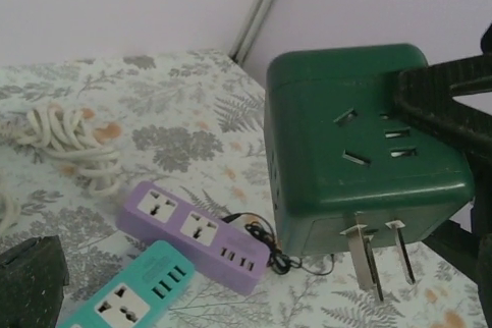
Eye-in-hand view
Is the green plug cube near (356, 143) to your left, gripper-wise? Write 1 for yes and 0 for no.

0

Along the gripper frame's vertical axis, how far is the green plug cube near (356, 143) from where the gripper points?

That's 0.004 meters up, gripper frame.

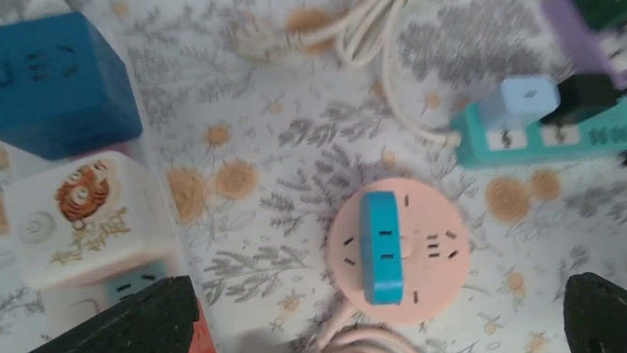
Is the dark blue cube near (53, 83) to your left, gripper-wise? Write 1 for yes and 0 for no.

1

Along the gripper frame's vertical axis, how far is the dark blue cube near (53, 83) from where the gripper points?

That's 0.015 meters up, gripper frame.

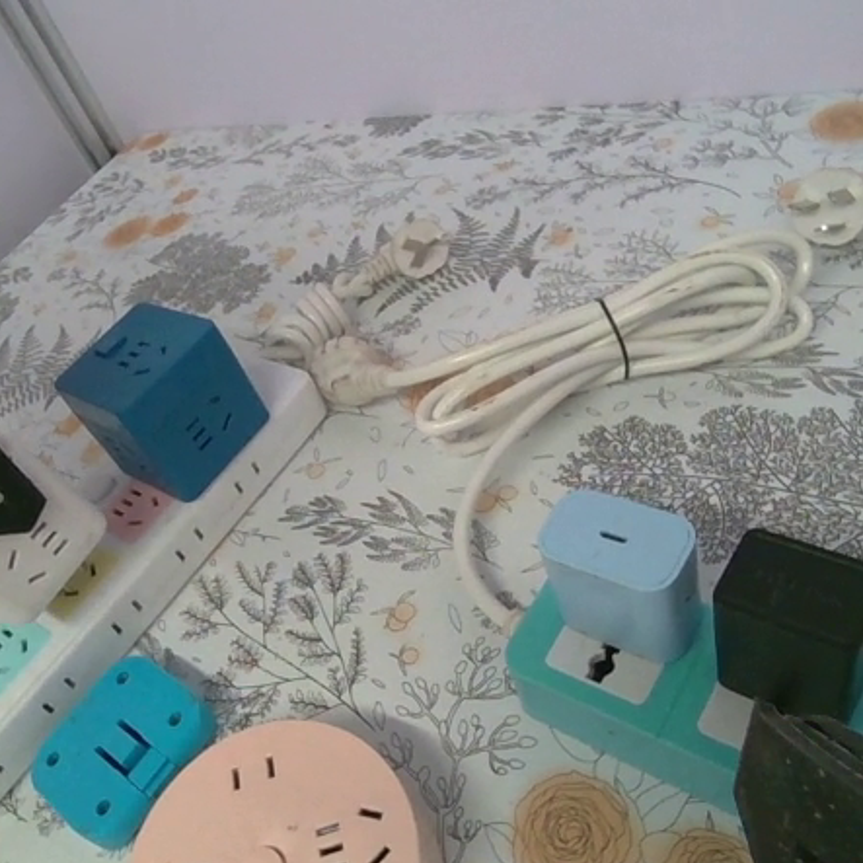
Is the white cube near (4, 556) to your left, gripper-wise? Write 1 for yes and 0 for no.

1

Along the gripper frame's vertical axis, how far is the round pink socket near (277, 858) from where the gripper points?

That's 0.145 meters down, gripper frame.

